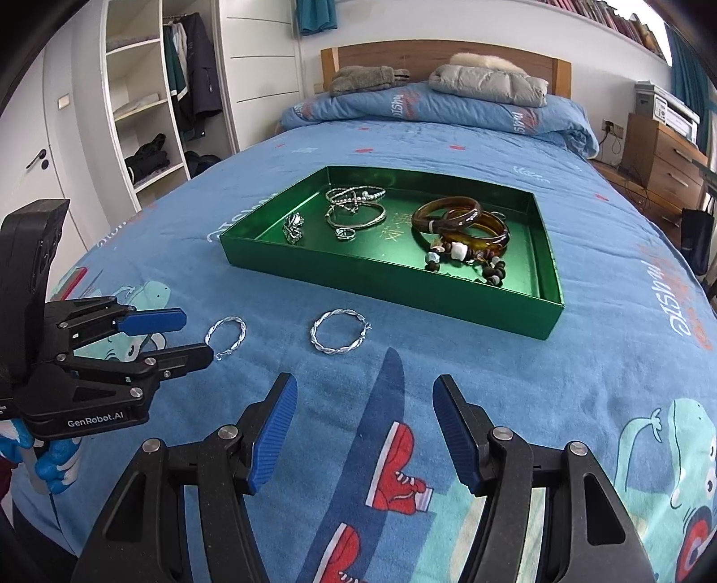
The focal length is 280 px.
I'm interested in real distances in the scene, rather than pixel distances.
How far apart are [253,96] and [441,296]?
173.4 cm

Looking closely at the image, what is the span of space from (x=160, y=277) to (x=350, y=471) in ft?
1.024

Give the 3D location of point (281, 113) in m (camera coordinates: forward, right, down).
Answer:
(1.449, -0.559, -1.282)

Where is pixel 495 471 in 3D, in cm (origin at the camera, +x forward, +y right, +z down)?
(6.2, 3.7, 4.7)

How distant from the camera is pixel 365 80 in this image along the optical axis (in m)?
0.998

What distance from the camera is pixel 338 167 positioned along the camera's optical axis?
0.373 m

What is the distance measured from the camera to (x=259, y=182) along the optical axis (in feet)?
1.540

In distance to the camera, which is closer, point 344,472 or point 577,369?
point 344,472

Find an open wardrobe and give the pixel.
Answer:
(153, 103)

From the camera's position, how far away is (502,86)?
0.784 meters

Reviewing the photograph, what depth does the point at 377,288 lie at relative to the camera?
7.92 inches

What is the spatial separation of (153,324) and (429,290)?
0.678 ft

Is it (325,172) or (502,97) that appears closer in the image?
(325,172)

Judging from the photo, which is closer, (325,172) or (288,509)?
(288,509)

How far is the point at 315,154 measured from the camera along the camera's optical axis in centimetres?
59.5

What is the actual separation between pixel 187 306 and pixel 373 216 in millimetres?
222

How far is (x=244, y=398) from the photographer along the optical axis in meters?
0.159

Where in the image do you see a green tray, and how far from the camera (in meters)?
[395,294], 0.199 meters

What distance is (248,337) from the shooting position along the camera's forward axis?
0.636 ft

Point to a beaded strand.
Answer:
[471, 260]
